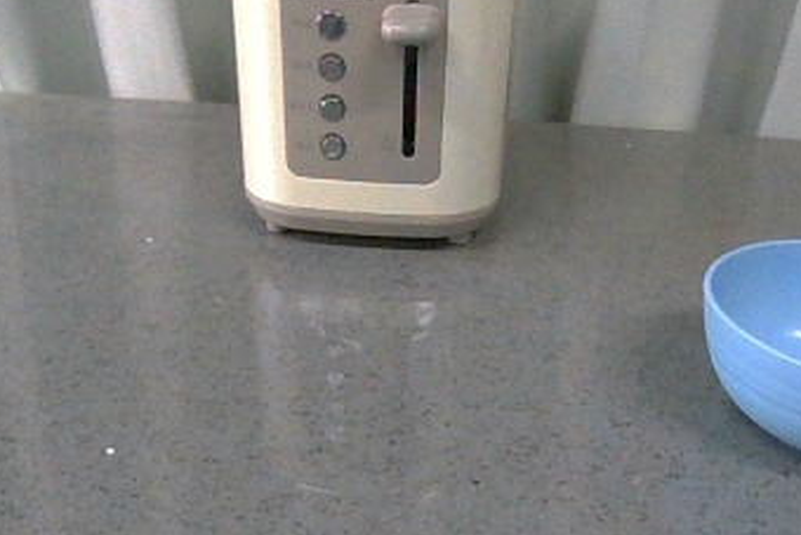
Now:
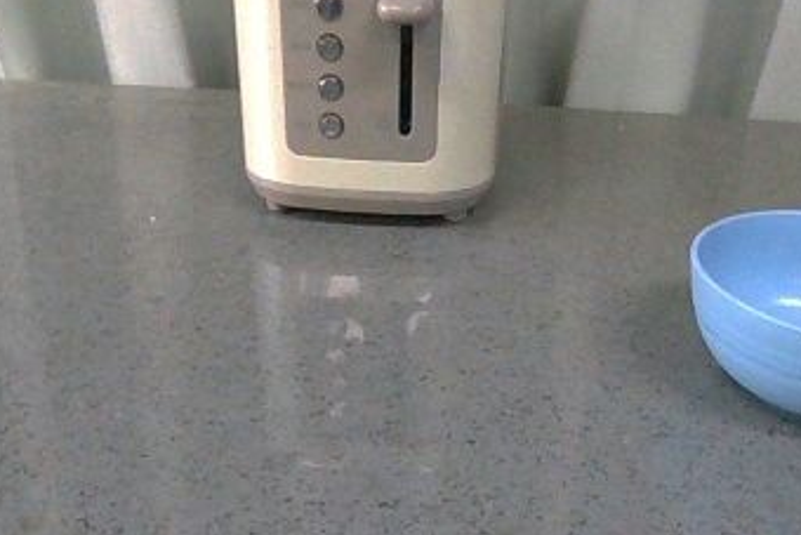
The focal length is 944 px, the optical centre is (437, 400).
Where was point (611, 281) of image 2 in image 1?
[619, 308]
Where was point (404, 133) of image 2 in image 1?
[407, 154]
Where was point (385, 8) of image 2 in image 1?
[389, 28]
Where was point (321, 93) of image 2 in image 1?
[322, 113]
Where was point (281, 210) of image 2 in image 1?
[281, 232]
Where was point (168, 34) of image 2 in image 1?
[168, 46]
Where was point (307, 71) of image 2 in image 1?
[308, 91]
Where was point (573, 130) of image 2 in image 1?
[580, 148]
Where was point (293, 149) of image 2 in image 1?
[293, 170]
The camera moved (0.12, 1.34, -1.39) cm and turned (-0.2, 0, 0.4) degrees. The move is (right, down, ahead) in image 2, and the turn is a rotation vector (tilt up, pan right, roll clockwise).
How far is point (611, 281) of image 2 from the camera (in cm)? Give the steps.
Same point in image 1: (619, 308)
Lens distortion: small
Without the rotation = (619, 308) rotated by (0.2, 0, -0.4) degrees = (618, 303)
Shift in y = 303 - 281 = 22 px
Pixels from centre = 303 - 400 = -97 px
Depth = (focal length * move down - pixels from centre * move ahead) / shift = (944 * 1.34 - (-97) * (-1.39)) / 22 = (1264.96 - 134.83) / 22 = 1130.13 / 22 = 51.4 cm
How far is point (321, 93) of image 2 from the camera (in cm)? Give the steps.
Same point in image 1: (322, 113)
Lens distortion: small
Without the rotation = (322, 113) rotated by (0.2, 0, -0.4) degrees = (320, 110)
Shift in y = 110 - 93 = 17 px
Pixels from centre = 110 - 400 = -290 px
Depth = (focal length * move down - pixels from centre * move ahead) / shift = (944 * 1.34 - (-290) * (-1.39)) / 17 = (1264.96 - 403.1) / 17 = 861.86 / 17 = 50.7 cm
